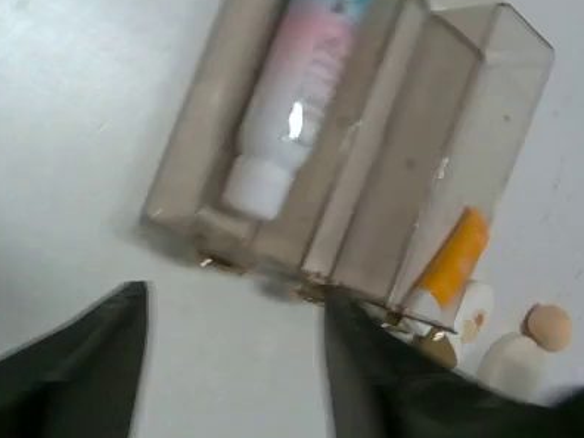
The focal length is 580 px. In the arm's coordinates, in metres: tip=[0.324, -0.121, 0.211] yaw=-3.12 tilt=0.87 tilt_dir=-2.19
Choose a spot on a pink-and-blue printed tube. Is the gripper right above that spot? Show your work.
Pink-and-blue printed tube: pixel (295, 93)
Going straight down, the gripper lands at: (34, 196)
Gap right in the picture: about 0.132 m
Gap up in the picture: about 0.052 m
Picture right, in the arm's axes = (cos(yaw), sin(yaw)) = (cos(-3.12), sin(-3.12)) = (-1.000, -0.022)
Picture up, in the arm's axes = (-sin(yaw), cos(yaw)) = (0.022, -1.000)
Move = gap right * picture right + gap up * picture up = 0.132 * (-1.000, -0.022) + 0.052 * (0.022, -1.000) = (-0.131, -0.055) m
Target = tip + move = (0.324, -0.121) + (-0.131, -0.055) = (0.193, -0.176) m
Length of the move = sqrt((-0.131)^2 + (-0.055)^2) = 0.142 m
Lined up (within 0.02 m)? 0.142 >= 0.02, so no
